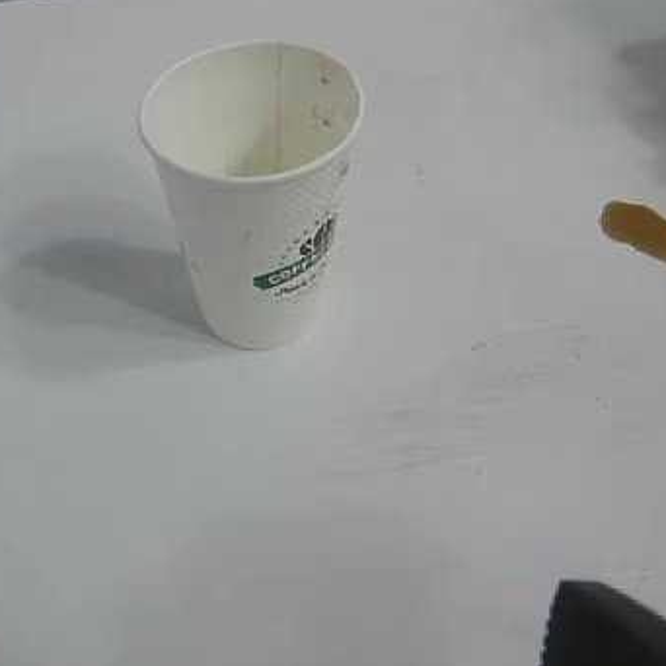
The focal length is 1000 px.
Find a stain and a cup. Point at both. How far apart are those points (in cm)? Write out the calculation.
Stain: pixel (633, 224), depth: about 50.7 cm
Cup: pixel (250, 127), depth: about 47.0 cm
Difference across the image: about 19.8 cm
Depth difference = 50.7 - 47.0 = 3.7 cm
Distance = sqrt(difference across the image^2 + depth difference^2) = sqrt(19.8^2 + 3.7^2) = 20.1 cm
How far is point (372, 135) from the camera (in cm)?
56.9
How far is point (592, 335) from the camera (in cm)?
46.6
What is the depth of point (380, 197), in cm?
53.6
